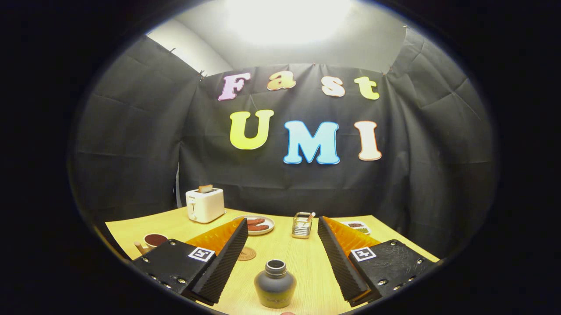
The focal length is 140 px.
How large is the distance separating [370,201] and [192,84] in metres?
1.913

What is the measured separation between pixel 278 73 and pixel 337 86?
0.481 m

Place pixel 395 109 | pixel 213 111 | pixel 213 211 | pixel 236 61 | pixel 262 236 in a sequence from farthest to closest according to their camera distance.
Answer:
pixel 236 61 → pixel 213 111 → pixel 395 109 → pixel 213 211 → pixel 262 236

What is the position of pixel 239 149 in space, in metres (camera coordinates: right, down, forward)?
(-0.301, -0.104, 0.926)

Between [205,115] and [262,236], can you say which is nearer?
[262,236]

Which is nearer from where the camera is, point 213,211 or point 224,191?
point 213,211

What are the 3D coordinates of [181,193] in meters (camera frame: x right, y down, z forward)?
(-0.909, 0.308, 1.013)

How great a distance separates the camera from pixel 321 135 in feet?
2.714

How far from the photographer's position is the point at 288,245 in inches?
17.18

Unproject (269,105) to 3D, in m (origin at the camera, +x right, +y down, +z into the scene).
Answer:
(-0.103, -0.465, 0.921)

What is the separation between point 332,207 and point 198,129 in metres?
1.210

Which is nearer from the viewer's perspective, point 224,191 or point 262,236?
point 262,236

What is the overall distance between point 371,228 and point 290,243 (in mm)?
379

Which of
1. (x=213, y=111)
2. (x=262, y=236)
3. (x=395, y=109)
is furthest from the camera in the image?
(x=213, y=111)

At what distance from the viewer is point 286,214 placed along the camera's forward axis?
32.52 inches

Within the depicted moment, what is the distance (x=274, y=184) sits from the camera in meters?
0.857

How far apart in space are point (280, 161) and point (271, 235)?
0.493 meters

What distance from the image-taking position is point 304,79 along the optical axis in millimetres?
893

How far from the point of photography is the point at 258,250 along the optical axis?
0.396 m

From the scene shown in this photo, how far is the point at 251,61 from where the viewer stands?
1941 mm

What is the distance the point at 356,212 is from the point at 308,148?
541 mm

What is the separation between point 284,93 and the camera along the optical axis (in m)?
0.909

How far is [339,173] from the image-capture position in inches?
31.04
